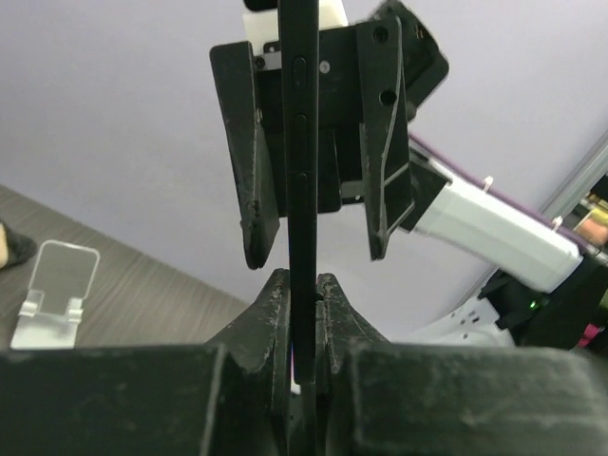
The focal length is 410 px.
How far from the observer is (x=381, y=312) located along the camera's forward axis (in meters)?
0.829

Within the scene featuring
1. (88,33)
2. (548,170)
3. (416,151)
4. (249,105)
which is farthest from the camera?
(548,170)

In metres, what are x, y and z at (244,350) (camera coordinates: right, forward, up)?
(-0.011, 0.076, -0.023)

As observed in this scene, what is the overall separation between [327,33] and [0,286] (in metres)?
0.566

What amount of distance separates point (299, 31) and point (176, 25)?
0.636 m

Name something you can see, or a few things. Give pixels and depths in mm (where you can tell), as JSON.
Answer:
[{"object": "thin black phone", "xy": [298, 142], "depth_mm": 98}, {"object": "clear plastic stand", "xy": [58, 291]}]

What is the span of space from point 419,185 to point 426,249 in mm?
467

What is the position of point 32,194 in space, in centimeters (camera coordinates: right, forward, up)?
(-48.4, 73.2, 6.0)

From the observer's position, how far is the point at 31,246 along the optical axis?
0.594 metres

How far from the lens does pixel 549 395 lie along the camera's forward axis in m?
0.032

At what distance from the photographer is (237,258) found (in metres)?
0.785

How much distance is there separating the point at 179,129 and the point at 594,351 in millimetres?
4868

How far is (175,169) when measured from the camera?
0.719 metres

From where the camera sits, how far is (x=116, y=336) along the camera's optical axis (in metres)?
0.573

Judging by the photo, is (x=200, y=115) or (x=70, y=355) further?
(x=200, y=115)

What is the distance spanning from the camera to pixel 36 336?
0.505 metres

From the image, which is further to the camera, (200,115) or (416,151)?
(200,115)

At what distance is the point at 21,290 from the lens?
557mm
